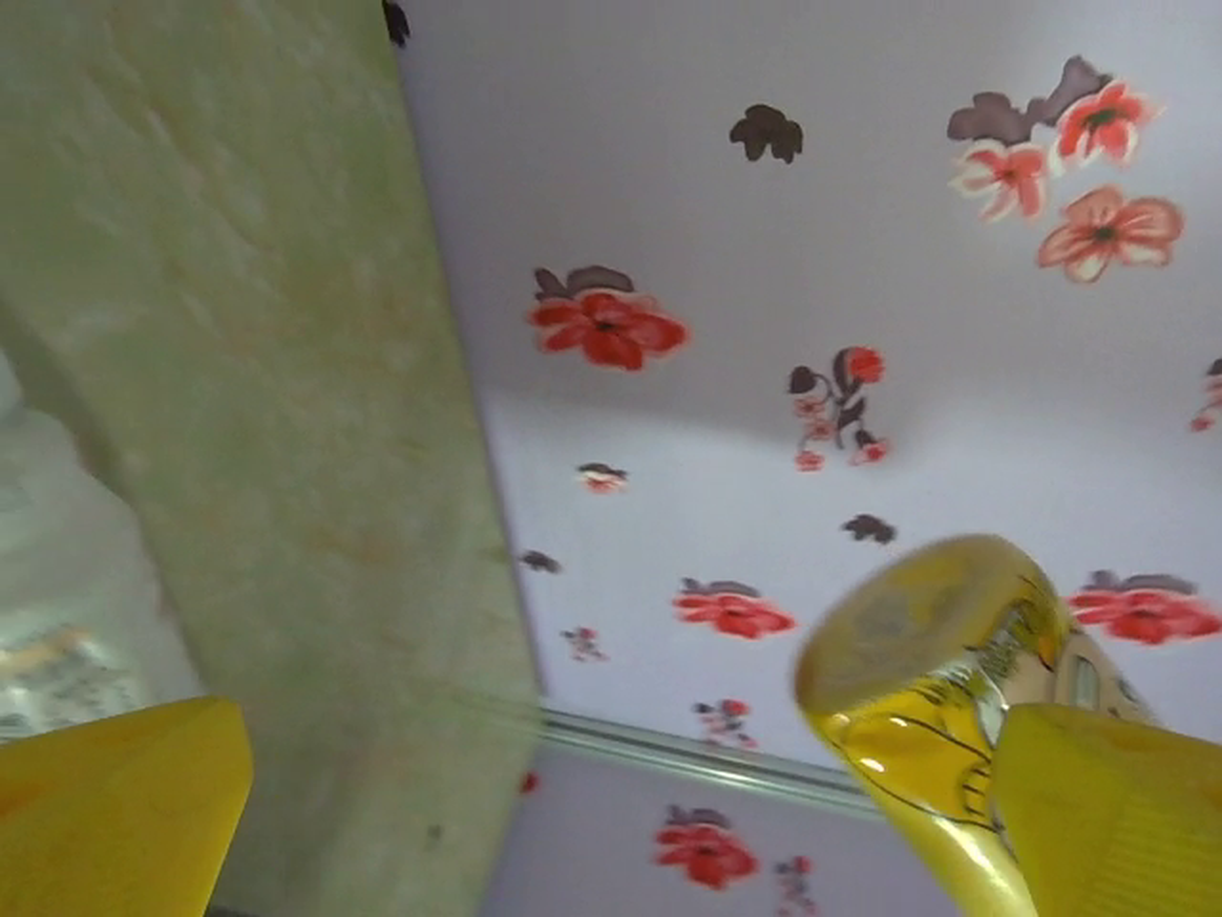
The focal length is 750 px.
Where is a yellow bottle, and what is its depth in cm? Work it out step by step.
Pixel: (913, 669)
Edge pixels: (881, 805), (1084, 634)
Apparent size = √((1084 - 881)² + (805 - 634)²) = 265 px
Actual size ≈ 5.8 cm
Distance from the camera = focal length · actual size / apparent size = 750 · 5.8 / 265 = 16.4 cm
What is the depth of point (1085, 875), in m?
0.078
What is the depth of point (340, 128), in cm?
39.9
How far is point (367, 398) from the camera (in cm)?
45.9
